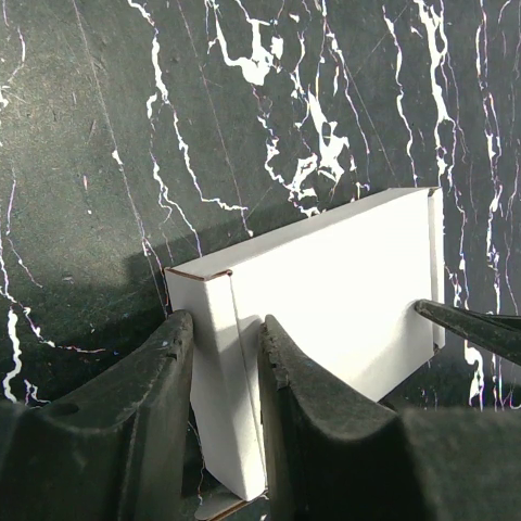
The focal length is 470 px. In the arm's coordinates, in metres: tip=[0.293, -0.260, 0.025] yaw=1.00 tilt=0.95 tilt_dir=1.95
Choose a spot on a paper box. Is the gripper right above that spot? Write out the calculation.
Paper box: at (334, 274)
Going straight down, the gripper lands at: (221, 320)
Error right in the picture ≈ 0.046 m
Error up in the picture ≈ 0.012 m
Picture right, in the arm's axes = (cos(yaw), sin(yaw)) = (cos(1.00), sin(1.00)) = (0.540, 0.841)
Picture up, in the arm's axes = (-sin(yaw), cos(yaw)) = (-0.841, 0.540)
Move = error right · picture right + error up · picture up = 0.046 · (0.540, 0.841) + 0.012 · (-0.841, 0.540) = (0.015, 0.045) m
New position = tip + move = (0.293, -0.260) + (0.015, 0.045) = (0.308, -0.215) m
Length of the move = √(0.015² + 0.045²) = 0.047 m
Lined up (within 0.02 m)? 0.047 ≥ 0.02, so no
